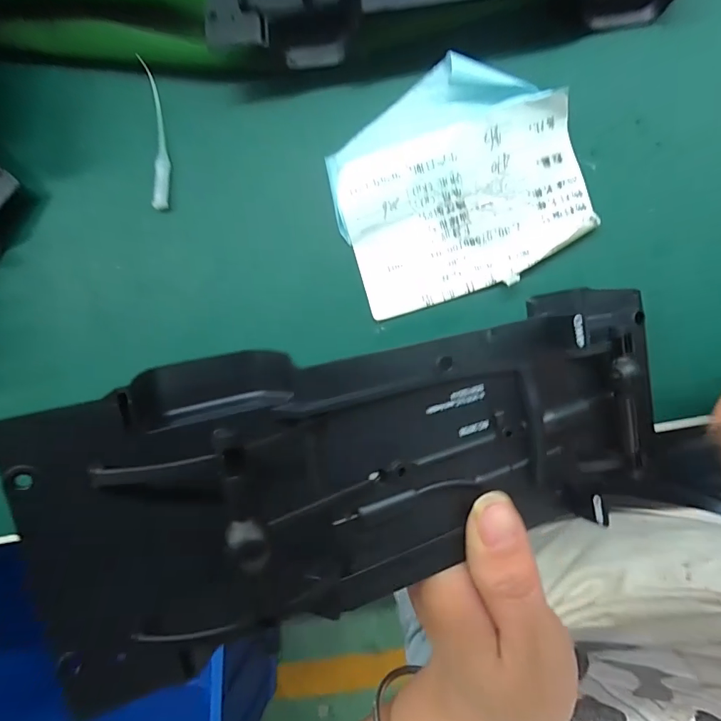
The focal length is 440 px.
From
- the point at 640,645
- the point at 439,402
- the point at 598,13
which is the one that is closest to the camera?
the point at 439,402

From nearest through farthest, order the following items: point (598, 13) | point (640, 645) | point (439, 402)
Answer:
1. point (439, 402)
2. point (598, 13)
3. point (640, 645)

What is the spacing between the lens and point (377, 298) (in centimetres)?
19.1

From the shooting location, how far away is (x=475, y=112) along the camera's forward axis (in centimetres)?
18.0

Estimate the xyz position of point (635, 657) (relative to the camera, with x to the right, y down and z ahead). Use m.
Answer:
(0.127, 0.138, 0.203)

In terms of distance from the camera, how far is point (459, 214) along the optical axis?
0.613ft

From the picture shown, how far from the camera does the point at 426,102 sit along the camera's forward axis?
18.8 cm

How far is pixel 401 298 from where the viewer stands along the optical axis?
0.189m

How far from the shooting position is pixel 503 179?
18.4 centimetres

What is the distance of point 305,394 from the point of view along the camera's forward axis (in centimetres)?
11.1

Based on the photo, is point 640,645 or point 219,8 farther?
point 640,645

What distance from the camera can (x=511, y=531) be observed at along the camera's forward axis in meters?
0.124

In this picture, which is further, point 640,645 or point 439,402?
point 640,645

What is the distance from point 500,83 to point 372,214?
0.073 meters

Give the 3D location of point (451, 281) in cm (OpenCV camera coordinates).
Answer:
(3.9, -3.4, 18.7)

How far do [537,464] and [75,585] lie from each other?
0.125 metres

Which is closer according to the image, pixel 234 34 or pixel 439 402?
pixel 439 402

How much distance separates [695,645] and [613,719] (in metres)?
0.071

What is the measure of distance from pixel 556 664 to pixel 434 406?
3.43 inches

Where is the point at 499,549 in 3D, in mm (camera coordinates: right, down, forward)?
(39, 54, 124)

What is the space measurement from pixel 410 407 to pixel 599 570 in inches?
8.74

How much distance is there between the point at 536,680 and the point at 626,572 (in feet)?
0.550

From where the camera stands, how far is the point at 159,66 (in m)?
0.201
